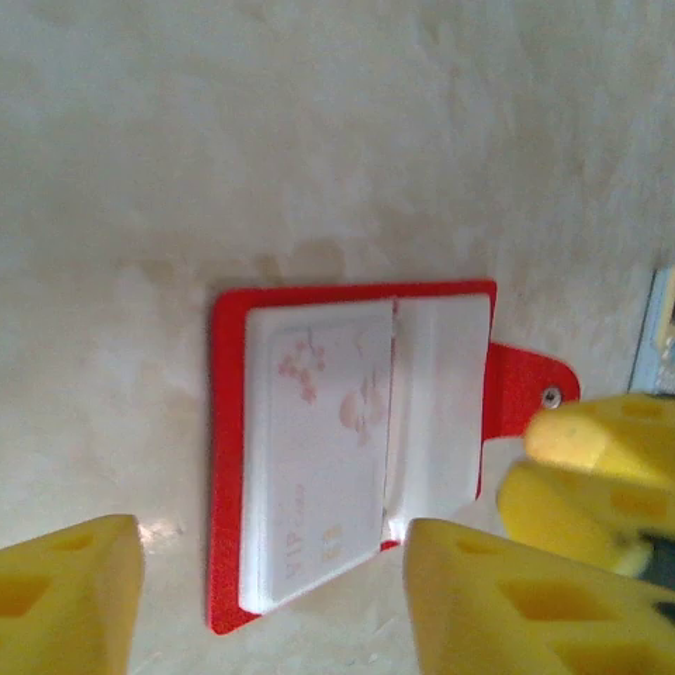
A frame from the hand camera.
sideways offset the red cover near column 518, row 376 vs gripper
right: 12.3 centimetres
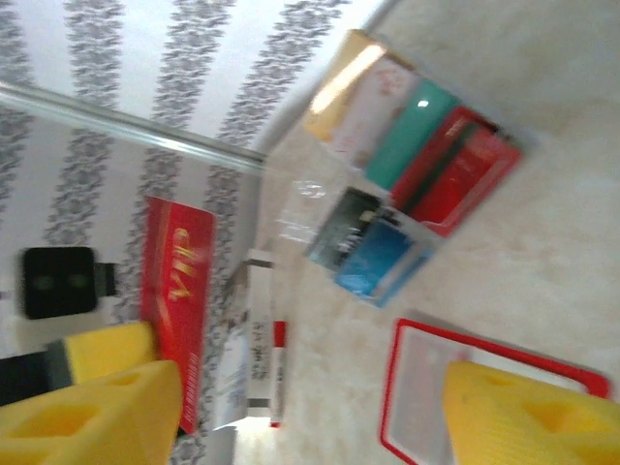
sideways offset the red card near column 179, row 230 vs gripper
left: 5.1 centimetres
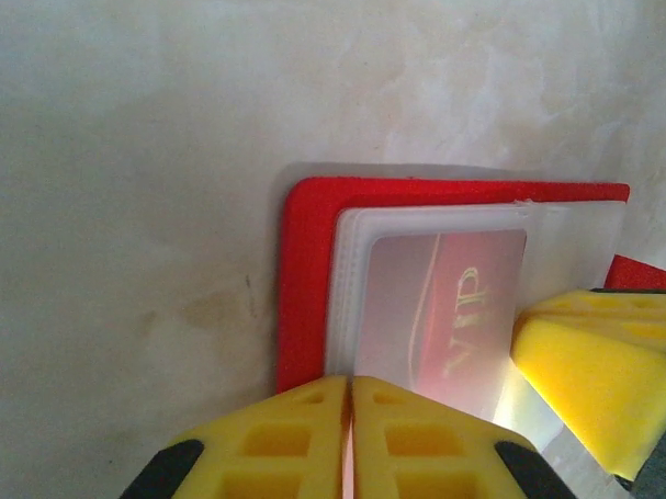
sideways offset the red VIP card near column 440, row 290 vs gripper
right: 2.2 centimetres
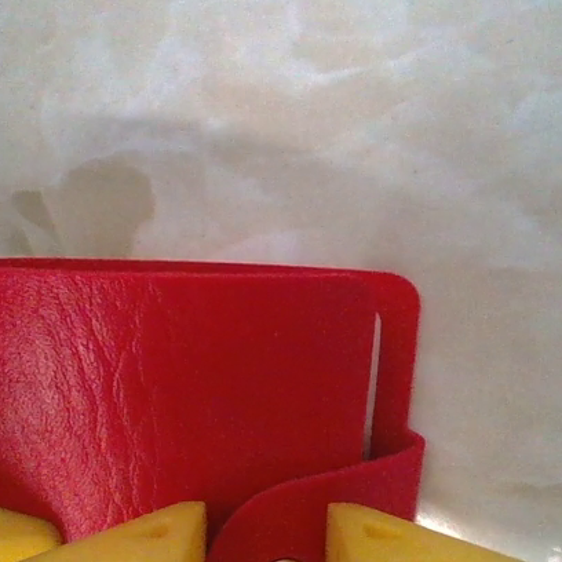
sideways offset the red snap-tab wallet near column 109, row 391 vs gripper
left: 2.6 centimetres
